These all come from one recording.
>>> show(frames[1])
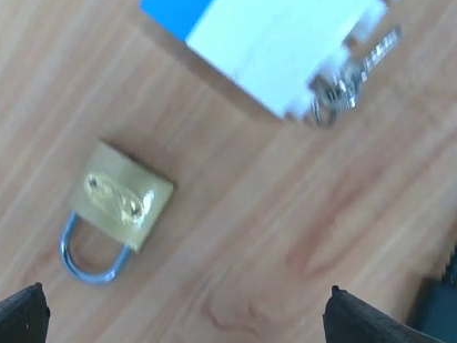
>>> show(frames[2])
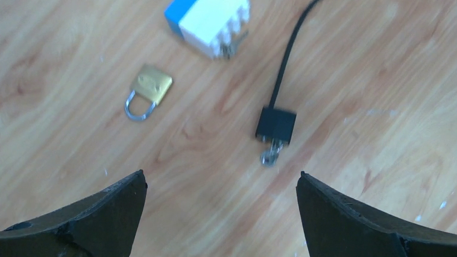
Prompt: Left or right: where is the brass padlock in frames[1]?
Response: Left

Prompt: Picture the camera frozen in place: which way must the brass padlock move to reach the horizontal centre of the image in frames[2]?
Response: Right

